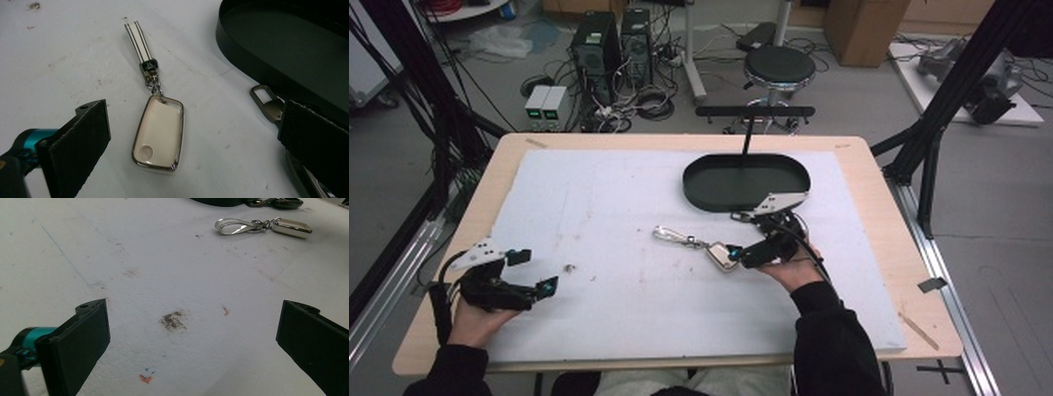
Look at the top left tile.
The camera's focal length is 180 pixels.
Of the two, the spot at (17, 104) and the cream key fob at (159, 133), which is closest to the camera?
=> The cream key fob at (159, 133).
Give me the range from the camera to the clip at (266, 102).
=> 17.5 cm.
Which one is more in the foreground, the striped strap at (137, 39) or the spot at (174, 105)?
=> The spot at (174, 105).
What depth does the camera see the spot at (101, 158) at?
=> 15.3 cm.
